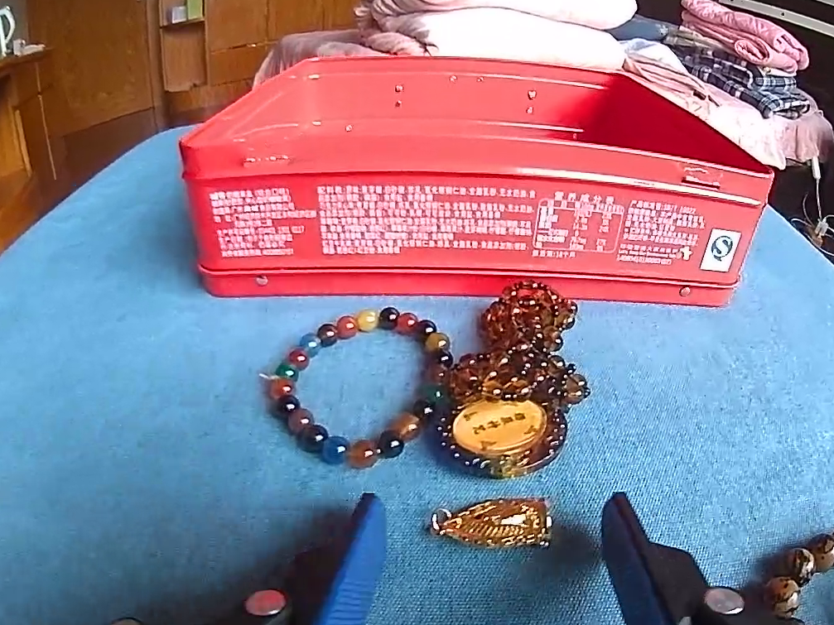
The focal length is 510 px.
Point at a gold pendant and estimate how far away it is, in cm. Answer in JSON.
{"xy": [514, 520], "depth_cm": 12.1}
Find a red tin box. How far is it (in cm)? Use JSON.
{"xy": [399, 173], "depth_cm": 16.8}
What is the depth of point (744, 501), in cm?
14.0
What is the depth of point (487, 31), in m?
1.000
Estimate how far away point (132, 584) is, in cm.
10.0
